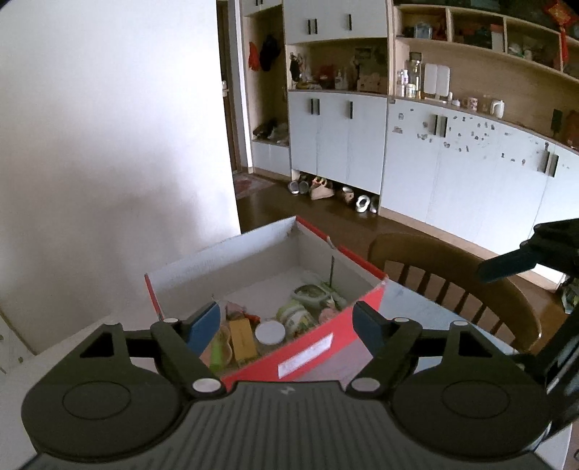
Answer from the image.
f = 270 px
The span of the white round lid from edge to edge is 3.8 centimeters.
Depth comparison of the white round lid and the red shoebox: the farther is the red shoebox.
